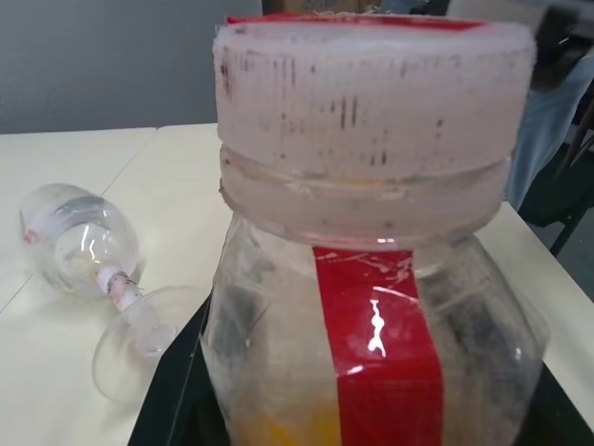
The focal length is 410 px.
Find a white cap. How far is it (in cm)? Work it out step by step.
Location: (353, 102)
Edge pixels: (218, 130), (516, 130)
Size in the image = 516 - 218 = 298 px
Actual size ≈ 4.6 cm
Distance from the camera = focal length × actual size / size in the image = 410 × 4.6 / 298 = 6.3 cm
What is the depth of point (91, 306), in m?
0.267
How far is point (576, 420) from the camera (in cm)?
6.2
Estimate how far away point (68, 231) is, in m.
0.241
